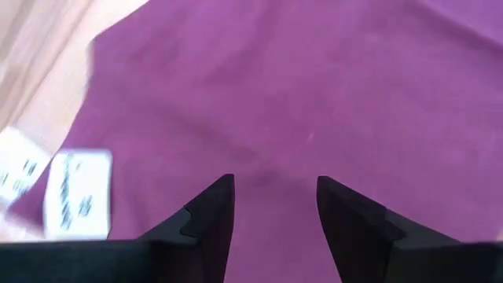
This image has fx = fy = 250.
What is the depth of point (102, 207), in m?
0.144
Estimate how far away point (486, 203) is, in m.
0.129
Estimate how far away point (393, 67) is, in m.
0.136
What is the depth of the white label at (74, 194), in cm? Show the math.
Actual size ≈ 3.8 cm
Edges: (46, 193), (109, 196)
Apparent size = √((109 - 46)² + (196 - 193)²) = 63 px
Depth = focal length × actual size / apparent size = 250 × 3.8 / 63 = 15.1 cm
